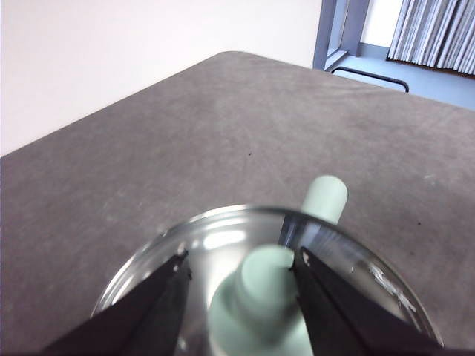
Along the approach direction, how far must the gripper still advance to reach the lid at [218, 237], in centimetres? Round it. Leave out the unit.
8
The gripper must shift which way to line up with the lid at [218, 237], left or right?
left
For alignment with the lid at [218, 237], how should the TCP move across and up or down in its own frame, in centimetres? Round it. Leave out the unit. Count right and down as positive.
[-2, 4]
